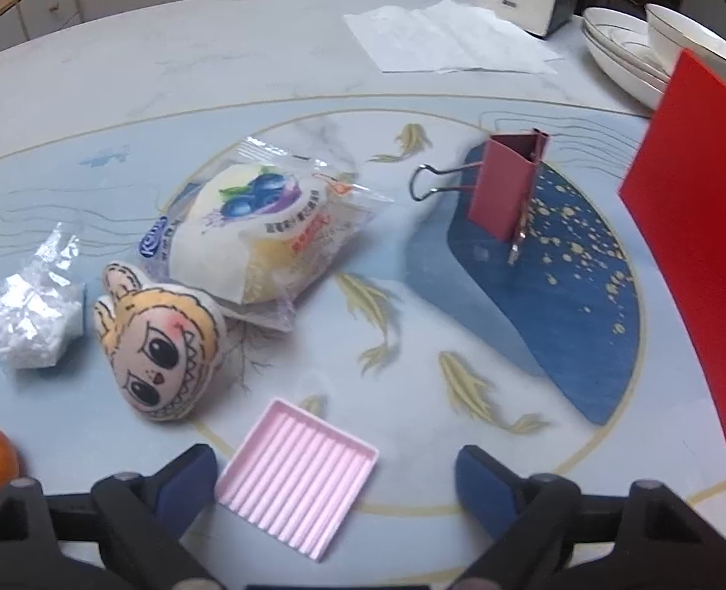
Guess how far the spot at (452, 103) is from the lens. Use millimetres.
About 317 mm.
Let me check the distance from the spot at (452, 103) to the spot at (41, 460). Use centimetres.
About 32 cm.
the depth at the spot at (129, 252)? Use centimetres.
About 22 cm.
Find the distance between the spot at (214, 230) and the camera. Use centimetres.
About 16 cm.
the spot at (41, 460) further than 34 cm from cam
Nope.
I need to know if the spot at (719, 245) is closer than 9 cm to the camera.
Nope.
